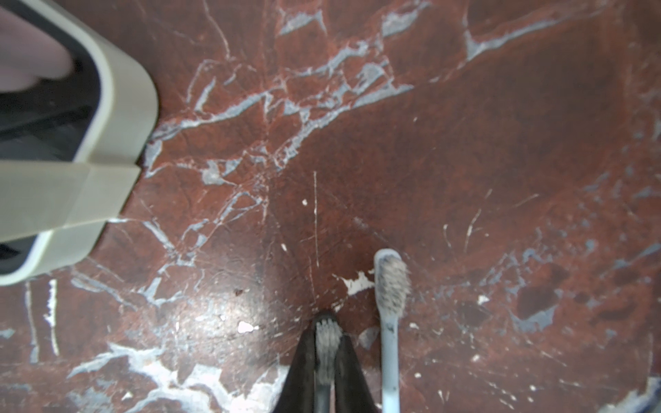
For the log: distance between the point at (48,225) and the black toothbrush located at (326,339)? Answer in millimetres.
92 mm.
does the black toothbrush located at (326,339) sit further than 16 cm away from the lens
No.
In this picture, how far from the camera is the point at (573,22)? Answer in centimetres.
8 cm.
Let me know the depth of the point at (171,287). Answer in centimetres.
9 cm.
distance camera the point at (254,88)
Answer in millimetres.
84 mm.
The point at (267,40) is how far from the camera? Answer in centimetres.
8 cm.
